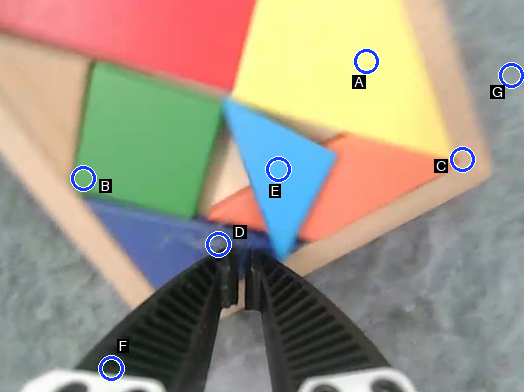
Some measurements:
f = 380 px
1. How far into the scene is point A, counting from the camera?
0.103 metres
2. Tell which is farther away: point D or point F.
point D
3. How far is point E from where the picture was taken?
0.108 metres
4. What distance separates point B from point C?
0.112 metres
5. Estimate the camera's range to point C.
0.116 metres
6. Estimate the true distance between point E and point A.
0.038 metres
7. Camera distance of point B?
0.109 metres
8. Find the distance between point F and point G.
0.136 metres
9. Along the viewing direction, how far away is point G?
0.118 metres
